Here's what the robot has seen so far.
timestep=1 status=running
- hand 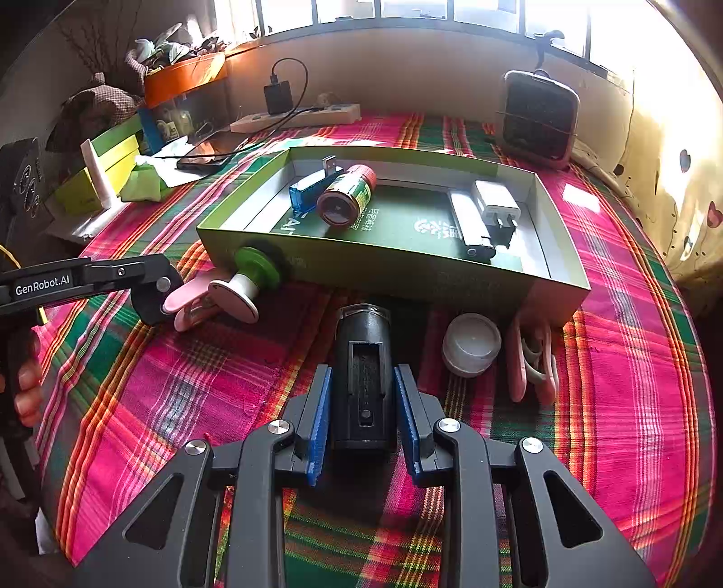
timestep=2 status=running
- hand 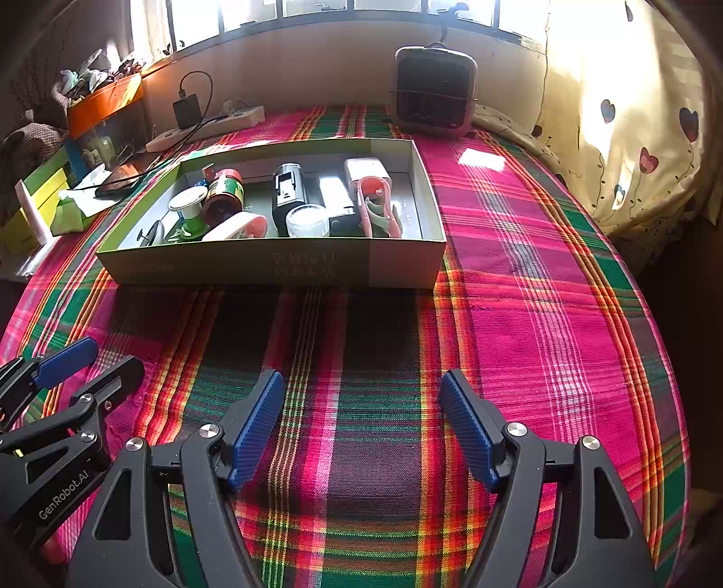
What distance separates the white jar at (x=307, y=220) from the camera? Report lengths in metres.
Roughly 0.165 meters.
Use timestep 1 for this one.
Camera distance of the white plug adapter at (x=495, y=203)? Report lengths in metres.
Roughly 0.184 meters.
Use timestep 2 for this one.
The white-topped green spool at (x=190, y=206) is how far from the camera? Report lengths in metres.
Roughly 0.167 meters.
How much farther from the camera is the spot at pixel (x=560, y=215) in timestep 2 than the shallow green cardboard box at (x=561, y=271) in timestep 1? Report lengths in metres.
0.067 meters.
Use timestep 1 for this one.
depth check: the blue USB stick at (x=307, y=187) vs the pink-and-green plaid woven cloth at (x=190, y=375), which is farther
The blue USB stick.
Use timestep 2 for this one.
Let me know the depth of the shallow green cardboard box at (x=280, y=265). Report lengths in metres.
Roughly 0.143 meters.
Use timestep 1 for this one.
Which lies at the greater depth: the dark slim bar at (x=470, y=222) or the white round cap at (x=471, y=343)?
The dark slim bar.
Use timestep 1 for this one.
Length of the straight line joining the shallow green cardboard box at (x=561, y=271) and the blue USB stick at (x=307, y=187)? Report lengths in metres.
Roughly 0.196 meters.
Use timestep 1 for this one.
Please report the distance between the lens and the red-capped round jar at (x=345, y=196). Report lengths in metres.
Roughly 0.179 meters.
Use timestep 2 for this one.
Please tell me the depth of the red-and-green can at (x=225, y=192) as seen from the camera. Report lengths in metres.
Roughly 0.175 meters.
